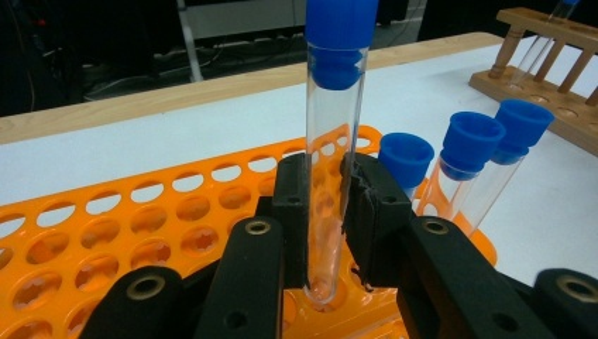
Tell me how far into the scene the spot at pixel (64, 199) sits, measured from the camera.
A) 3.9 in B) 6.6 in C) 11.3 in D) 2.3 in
B) 6.6 in
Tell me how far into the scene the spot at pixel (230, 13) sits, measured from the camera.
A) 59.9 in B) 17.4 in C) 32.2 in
A) 59.9 in
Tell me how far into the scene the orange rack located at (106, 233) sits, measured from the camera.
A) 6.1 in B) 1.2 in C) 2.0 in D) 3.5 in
A) 6.1 in
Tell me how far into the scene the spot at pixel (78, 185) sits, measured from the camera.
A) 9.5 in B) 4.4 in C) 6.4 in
A) 9.5 in
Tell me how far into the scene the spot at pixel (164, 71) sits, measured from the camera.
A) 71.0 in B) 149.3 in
A) 71.0 in
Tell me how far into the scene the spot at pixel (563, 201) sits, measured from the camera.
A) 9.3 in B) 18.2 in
A) 9.3 in
